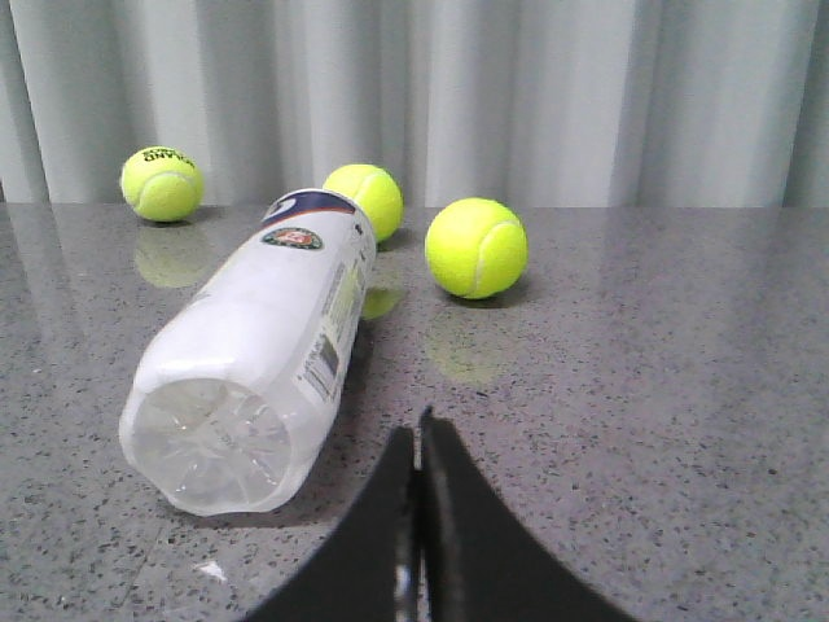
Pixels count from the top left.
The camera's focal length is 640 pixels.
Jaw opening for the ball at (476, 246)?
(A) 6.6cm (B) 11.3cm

(A) 6.6cm

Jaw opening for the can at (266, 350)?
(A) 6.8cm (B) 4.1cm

(A) 6.8cm

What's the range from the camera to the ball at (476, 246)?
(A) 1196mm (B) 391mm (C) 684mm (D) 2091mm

(B) 391mm

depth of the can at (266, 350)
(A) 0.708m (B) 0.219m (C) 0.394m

(B) 0.219m

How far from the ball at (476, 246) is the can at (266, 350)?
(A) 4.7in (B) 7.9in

(B) 7.9in

